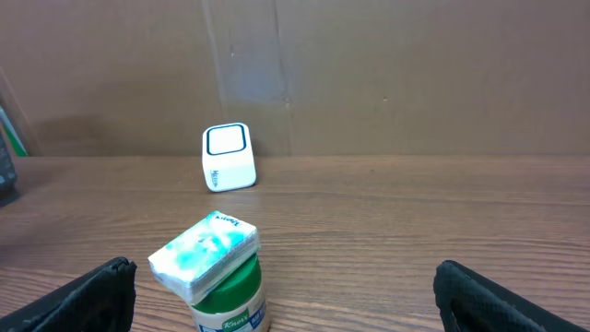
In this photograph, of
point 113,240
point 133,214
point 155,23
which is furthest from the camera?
point 155,23

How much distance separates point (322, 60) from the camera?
56.0cm

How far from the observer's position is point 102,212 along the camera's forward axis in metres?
0.51

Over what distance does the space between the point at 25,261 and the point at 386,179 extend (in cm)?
55.8

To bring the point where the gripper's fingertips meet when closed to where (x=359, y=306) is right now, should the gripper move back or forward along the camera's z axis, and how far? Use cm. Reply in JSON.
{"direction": "forward", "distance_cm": 20.0}

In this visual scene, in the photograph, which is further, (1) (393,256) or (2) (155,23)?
(2) (155,23)

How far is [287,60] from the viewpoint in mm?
576

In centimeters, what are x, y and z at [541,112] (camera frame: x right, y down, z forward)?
(42.9, -9.0, 50.8)

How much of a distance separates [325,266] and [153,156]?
22.47 inches

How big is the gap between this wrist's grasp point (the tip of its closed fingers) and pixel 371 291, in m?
0.25

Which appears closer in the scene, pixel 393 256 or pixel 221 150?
pixel 393 256

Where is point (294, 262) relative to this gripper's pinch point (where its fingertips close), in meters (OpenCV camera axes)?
(0.003, 0.083, 0.265)

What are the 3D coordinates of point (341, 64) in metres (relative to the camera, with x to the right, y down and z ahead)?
(0.092, -0.187, 0.554)

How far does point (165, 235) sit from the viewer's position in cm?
43.6

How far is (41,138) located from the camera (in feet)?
2.75

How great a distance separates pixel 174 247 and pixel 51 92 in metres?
0.78

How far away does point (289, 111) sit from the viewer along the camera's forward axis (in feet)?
2.04

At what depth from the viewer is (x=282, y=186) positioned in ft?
1.75

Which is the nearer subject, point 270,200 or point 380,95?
point 270,200

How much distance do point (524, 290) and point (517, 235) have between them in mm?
89

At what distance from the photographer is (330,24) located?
20.87 inches

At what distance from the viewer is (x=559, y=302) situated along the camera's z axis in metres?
0.28

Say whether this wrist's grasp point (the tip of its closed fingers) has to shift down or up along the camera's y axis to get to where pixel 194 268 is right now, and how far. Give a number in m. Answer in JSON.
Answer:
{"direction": "down", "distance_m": 0.039}

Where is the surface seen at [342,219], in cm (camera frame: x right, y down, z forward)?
(7.2, 7.8, 42.9)

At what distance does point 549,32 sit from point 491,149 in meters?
0.20

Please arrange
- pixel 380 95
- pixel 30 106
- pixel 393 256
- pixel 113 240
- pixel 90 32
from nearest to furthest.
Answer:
1. pixel 393 256
2. pixel 113 240
3. pixel 380 95
4. pixel 90 32
5. pixel 30 106

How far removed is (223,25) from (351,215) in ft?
1.42
